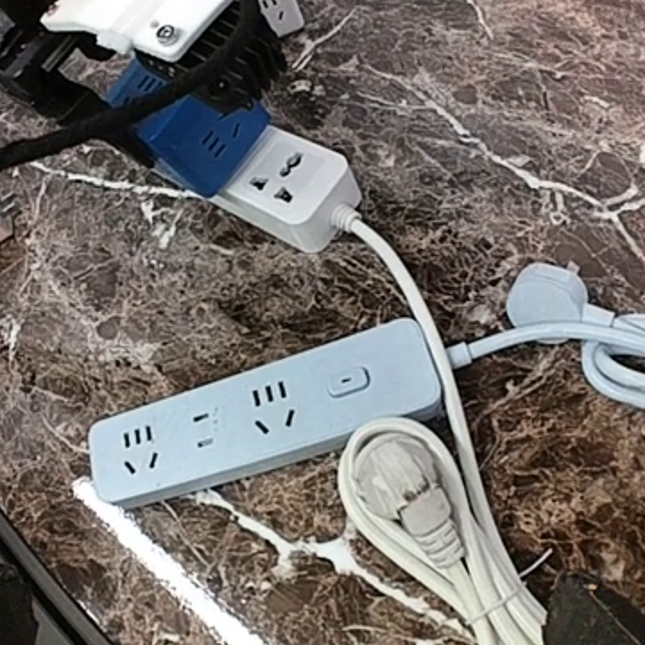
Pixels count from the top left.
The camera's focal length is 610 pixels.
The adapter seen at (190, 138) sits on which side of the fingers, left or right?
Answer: Left.
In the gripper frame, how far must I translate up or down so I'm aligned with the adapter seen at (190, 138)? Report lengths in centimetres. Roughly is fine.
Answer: Up: 3 cm.
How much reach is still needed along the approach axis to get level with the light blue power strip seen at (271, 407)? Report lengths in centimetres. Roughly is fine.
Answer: 16 cm.
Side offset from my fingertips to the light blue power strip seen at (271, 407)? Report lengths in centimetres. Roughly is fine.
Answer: Left: 1 cm.
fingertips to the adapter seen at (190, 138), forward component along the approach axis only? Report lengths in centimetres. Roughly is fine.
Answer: 24 cm.
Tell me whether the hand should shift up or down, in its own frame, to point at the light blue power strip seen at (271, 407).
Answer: Down.
